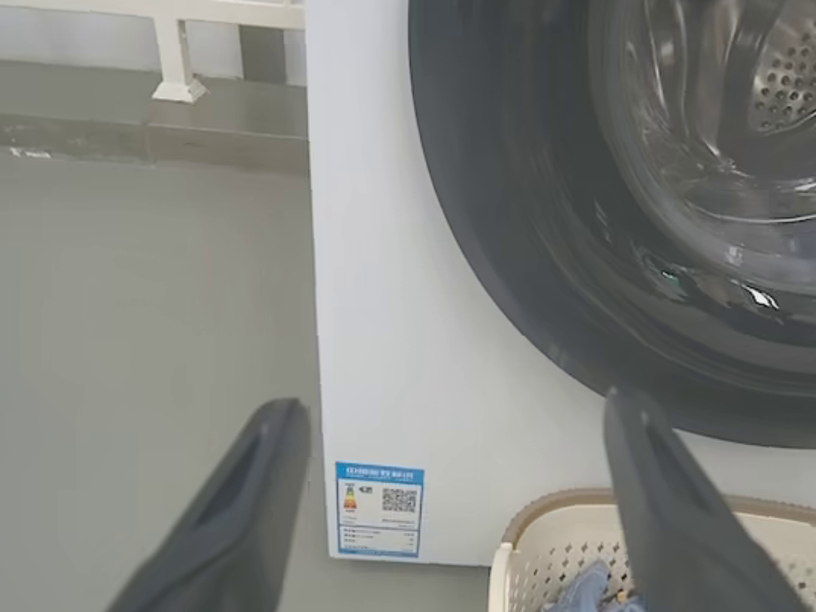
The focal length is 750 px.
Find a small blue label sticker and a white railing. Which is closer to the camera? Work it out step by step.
Small blue label sticker: at (379, 491), depth ≈ 55.0 cm
White railing: at (164, 5), depth ≈ 109.5 cm
Depths: 55.0 < 109.5
Closer to the camera: small blue label sticker
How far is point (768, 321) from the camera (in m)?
0.45
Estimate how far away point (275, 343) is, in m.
0.84
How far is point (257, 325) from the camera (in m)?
0.86
